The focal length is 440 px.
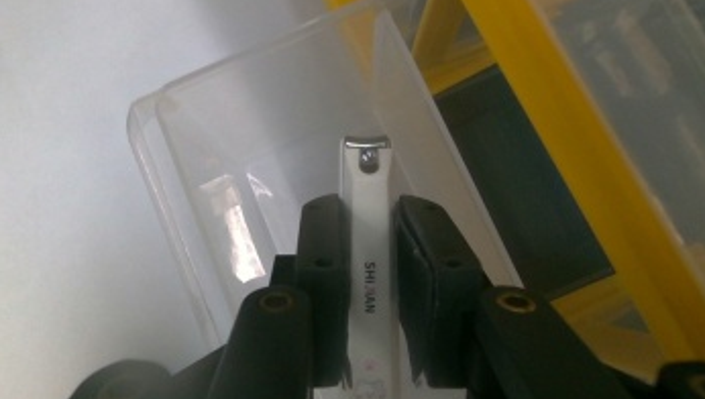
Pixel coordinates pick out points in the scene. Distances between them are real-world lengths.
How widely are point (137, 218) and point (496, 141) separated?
177 mm

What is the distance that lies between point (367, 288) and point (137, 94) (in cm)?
18.9

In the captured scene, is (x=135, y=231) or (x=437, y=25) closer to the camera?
(x=437, y=25)

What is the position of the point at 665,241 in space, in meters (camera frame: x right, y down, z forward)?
(0.062, 0.008, 0.091)

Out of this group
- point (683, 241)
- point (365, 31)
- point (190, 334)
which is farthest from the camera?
point (190, 334)

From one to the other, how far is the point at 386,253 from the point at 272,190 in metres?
0.136

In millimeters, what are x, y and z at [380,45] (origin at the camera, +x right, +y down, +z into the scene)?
(8, -45, 129)

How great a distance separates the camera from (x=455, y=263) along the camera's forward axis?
75mm

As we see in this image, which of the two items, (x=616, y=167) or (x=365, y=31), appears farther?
(x=365, y=31)

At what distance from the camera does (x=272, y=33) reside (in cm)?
22.6

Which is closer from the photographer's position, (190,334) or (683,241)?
(683,241)

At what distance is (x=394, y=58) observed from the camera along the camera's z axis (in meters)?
0.125

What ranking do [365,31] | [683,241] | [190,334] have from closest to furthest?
1. [683,241]
2. [365,31]
3. [190,334]

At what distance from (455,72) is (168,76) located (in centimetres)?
14.2

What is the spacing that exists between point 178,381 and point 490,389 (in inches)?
1.76

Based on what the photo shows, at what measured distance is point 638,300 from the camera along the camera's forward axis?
9.9 cm

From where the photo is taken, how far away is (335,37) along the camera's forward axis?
4.81 inches

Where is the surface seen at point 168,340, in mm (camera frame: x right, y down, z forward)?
(-87, 67, 204)

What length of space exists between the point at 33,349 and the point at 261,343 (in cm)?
20.7

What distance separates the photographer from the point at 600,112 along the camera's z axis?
9.5cm

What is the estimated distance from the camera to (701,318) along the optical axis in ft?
0.295

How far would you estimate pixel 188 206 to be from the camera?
213 mm

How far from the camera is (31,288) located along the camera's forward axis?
8.12 inches
